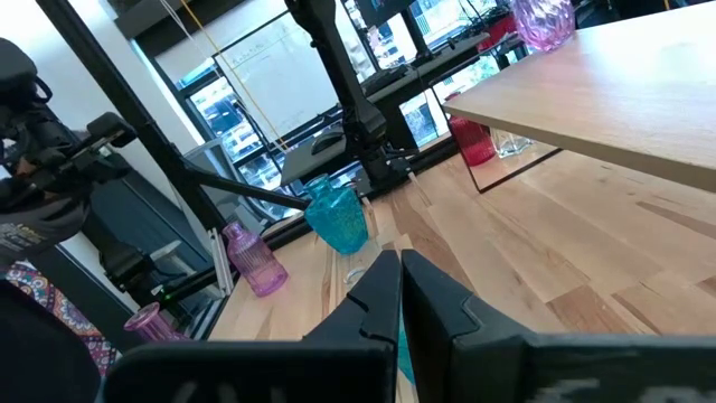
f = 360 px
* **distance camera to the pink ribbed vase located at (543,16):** 41.5 centimeters
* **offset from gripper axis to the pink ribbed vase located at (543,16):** 19.4 centimeters to the right, 11.0 centimeters up
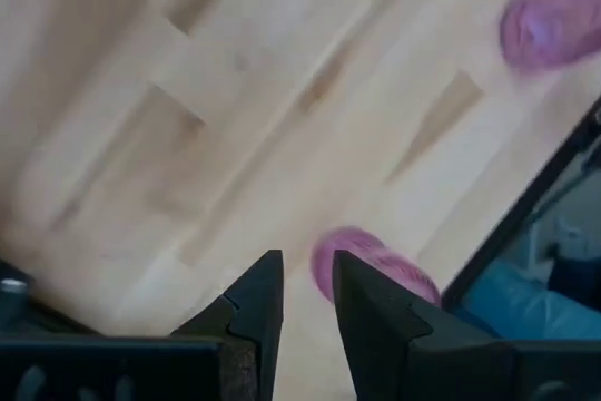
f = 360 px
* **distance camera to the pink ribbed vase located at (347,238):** 31.5 centimeters
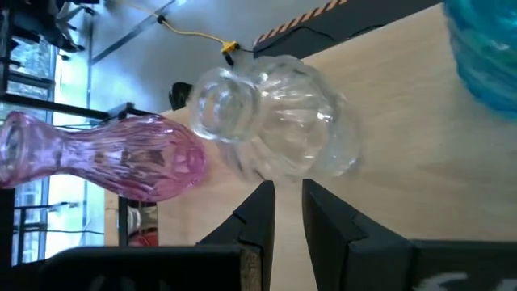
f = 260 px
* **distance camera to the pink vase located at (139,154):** 16.3 centimeters
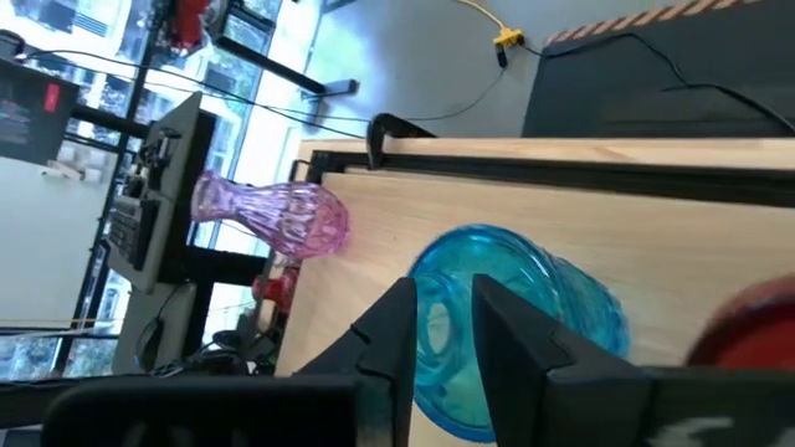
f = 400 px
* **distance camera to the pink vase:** 29.4 centimeters
